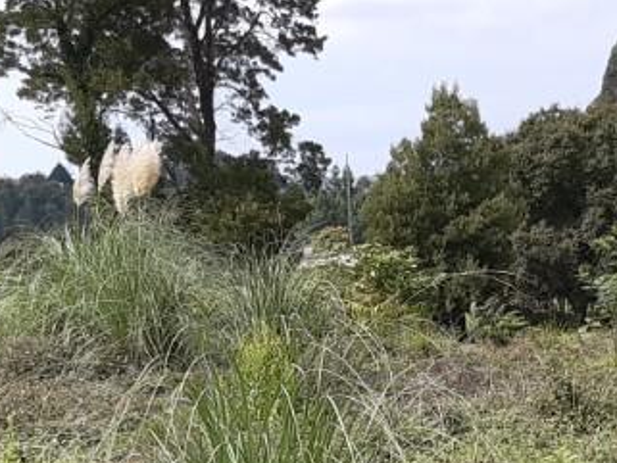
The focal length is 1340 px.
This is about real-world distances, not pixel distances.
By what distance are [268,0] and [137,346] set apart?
26223 millimetres

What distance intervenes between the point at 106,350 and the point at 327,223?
265 cm

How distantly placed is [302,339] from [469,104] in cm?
1990

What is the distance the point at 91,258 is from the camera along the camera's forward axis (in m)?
8.03

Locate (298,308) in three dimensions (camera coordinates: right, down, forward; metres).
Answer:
(-0.04, 0.40, 6.93)

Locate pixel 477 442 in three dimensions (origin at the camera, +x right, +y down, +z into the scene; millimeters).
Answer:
(668, 834, 5210)

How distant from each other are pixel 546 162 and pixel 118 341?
25870 mm

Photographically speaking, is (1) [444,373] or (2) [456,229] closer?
(1) [444,373]

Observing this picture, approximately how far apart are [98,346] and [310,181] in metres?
26.5

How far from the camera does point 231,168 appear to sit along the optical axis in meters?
31.0

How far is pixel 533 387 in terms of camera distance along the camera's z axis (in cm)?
712

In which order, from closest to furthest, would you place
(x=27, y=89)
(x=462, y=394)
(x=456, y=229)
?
(x=462, y=394) < (x=456, y=229) < (x=27, y=89)

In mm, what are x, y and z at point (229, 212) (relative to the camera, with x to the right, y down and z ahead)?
(-1439, -335, 26200)

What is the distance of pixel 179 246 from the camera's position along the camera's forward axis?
829cm

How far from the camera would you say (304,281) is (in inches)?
290

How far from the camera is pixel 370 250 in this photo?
1003cm

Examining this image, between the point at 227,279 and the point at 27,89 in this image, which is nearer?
the point at 227,279

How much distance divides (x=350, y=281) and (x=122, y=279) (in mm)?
1604

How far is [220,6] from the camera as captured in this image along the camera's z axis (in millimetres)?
32714

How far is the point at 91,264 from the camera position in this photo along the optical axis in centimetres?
797

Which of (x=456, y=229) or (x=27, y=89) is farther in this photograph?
(x=27, y=89)

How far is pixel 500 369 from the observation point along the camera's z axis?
788cm

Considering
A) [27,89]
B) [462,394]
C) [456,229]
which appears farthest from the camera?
[27,89]
